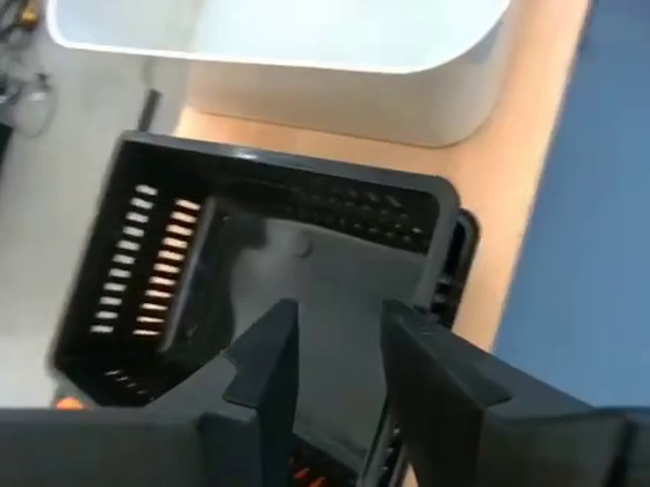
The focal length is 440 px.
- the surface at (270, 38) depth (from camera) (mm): 247
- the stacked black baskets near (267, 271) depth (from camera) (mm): 217
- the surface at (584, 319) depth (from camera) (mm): 300
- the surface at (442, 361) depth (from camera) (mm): 73
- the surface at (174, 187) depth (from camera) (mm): 214
